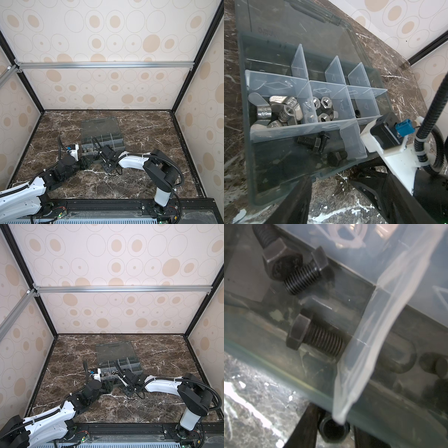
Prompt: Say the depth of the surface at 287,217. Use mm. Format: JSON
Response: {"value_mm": 63}

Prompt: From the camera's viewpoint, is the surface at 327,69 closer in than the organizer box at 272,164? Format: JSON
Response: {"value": false}

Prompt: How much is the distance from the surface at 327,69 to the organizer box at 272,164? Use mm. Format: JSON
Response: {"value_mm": 195}

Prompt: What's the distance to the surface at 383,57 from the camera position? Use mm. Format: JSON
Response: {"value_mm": 519}

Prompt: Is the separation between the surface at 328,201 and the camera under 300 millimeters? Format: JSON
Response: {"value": true}

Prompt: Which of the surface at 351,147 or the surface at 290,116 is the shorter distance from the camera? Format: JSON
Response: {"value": "surface at 290,116"}

